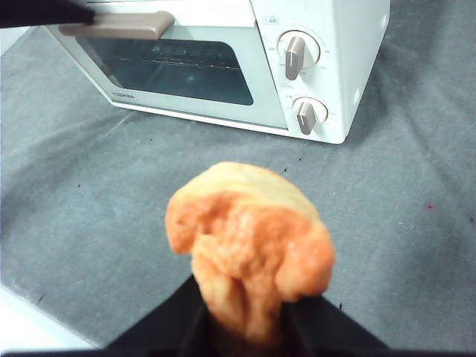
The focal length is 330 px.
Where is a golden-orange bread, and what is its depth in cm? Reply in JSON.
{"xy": [249, 246], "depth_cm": 7.7}
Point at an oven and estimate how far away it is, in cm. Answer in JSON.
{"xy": [224, 67], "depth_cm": 34.5}
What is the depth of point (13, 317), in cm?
39.8
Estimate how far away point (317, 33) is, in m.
0.260
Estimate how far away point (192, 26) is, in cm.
30.7
